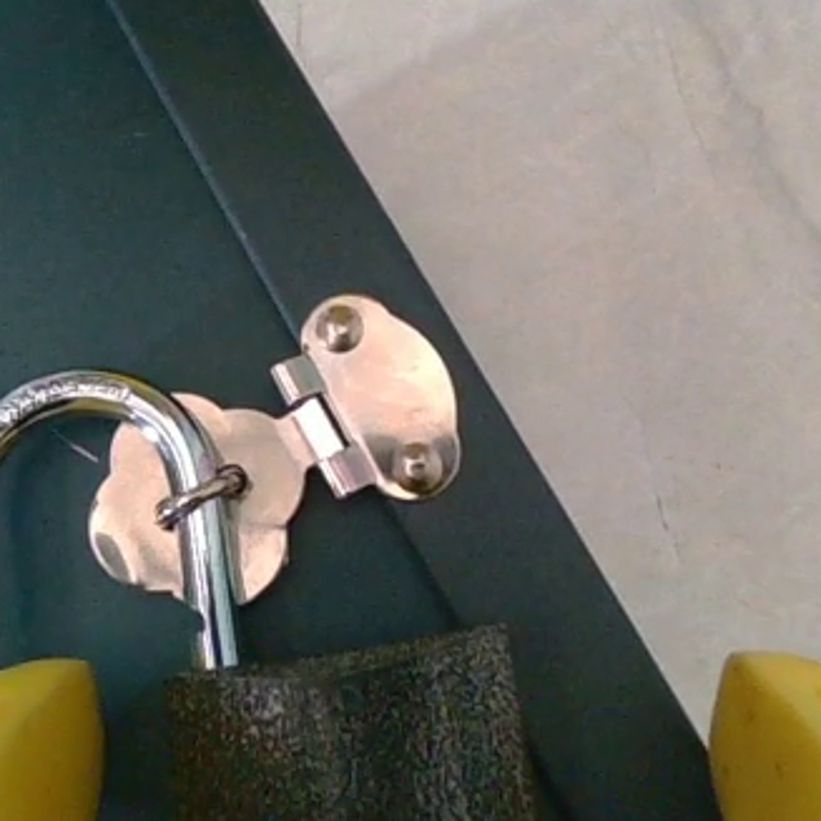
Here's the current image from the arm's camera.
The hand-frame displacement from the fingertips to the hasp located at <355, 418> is 5 mm to the left, 21 mm up and 19 mm forward.
